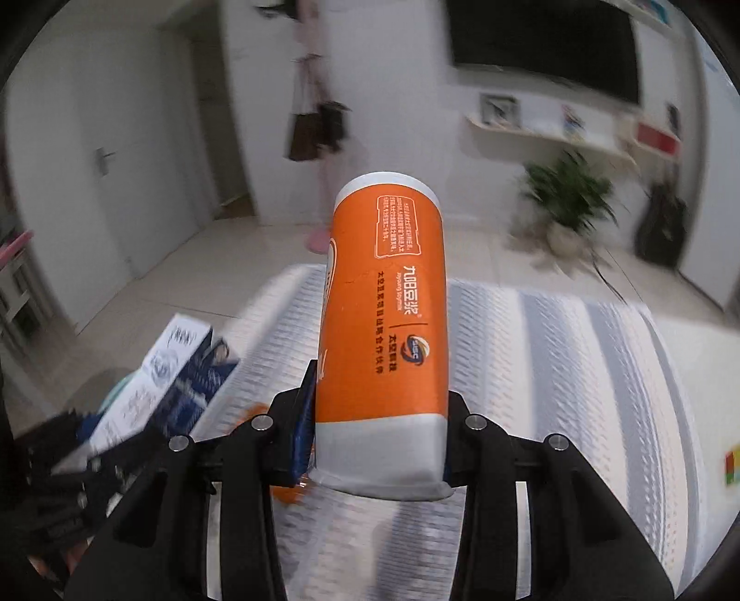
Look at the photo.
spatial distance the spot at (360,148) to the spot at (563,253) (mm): 1234
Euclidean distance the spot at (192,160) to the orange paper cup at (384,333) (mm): 2716
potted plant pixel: (569,199)
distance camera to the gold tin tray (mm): not in frame
